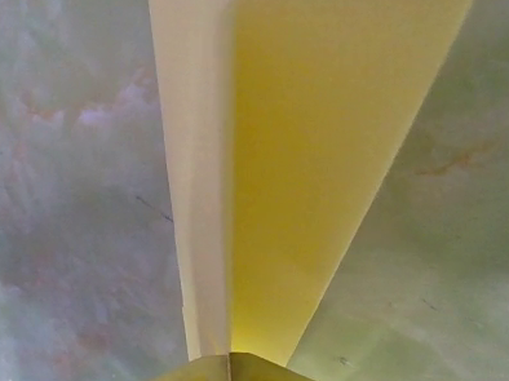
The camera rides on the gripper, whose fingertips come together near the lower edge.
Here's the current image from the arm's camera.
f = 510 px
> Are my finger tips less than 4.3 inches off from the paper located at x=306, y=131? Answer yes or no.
Yes
